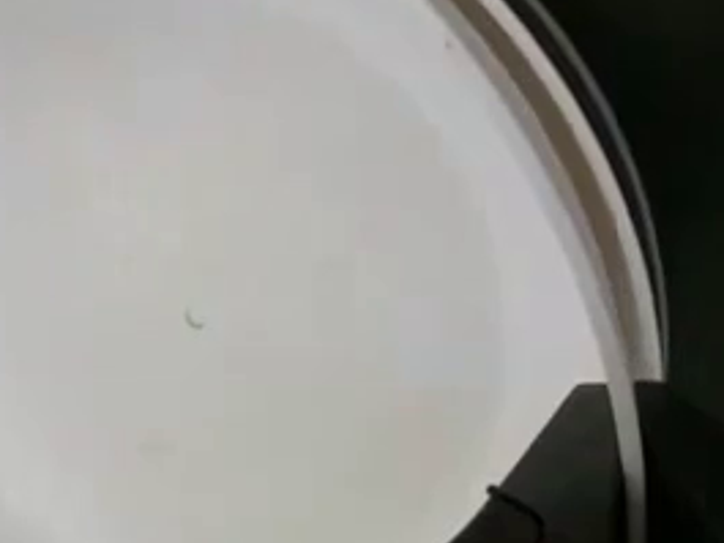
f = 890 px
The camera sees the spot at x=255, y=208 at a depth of 0.132 m.
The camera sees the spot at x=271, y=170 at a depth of 0.129 m.
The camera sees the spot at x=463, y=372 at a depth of 0.129 m.
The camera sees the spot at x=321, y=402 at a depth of 0.140 m.
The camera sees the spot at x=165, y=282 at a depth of 0.141 m.
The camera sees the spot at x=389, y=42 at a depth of 0.115 m.
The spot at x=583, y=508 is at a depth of 0.069 m.
